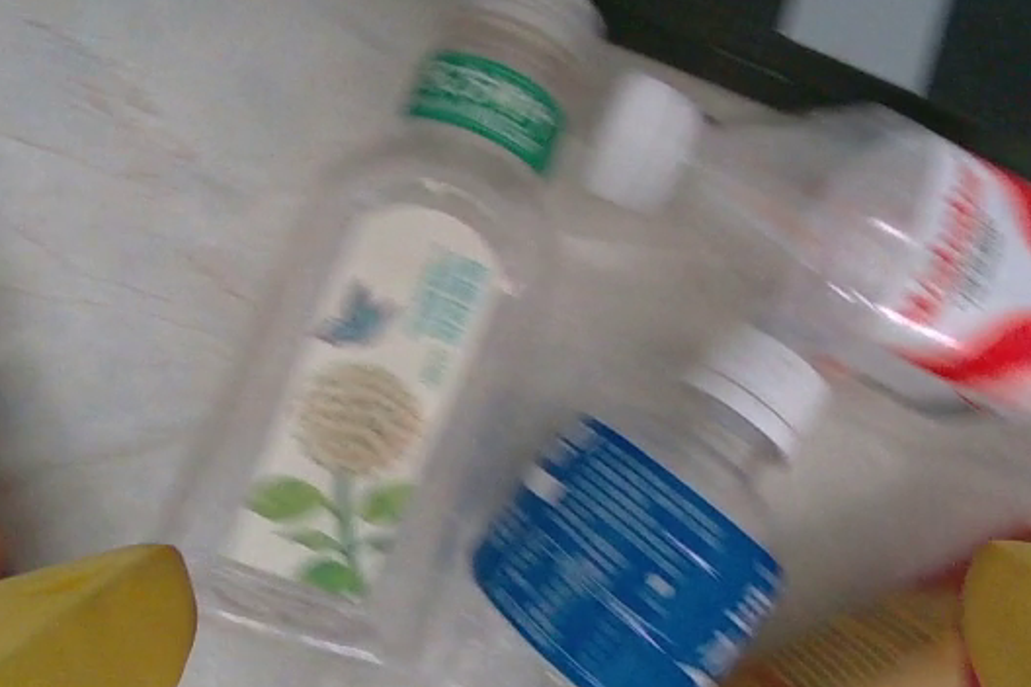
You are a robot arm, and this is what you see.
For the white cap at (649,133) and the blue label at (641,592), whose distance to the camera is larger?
The white cap sits farther back.
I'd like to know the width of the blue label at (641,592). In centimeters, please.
5.8 cm or so.
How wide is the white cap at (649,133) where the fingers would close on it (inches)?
0.9 in, roughly.
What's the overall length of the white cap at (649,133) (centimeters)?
My estimate is 3.1 cm.
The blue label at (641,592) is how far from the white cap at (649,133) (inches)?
~4.0 in
